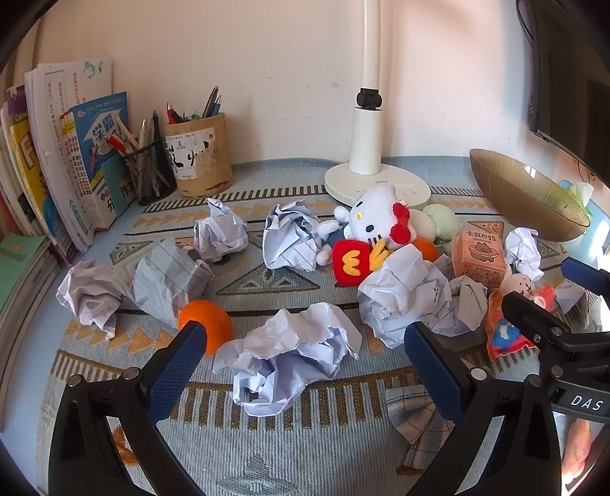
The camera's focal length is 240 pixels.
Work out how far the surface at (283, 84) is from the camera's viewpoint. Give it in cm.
31.5 cm
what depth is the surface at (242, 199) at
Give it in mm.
319 mm
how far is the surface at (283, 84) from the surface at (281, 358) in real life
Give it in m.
0.380 m
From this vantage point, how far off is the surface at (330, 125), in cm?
36.4 cm
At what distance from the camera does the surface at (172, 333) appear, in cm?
15.6 cm
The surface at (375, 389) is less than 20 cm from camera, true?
yes
